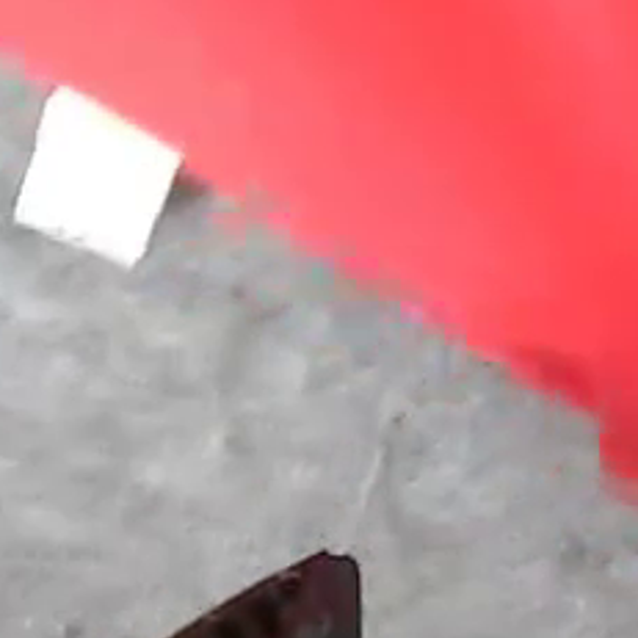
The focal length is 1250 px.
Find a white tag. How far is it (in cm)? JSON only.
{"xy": [100, 175], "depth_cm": 14.7}
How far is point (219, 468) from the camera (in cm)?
16.9
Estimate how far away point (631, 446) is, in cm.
15.9
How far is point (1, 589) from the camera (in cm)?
18.3
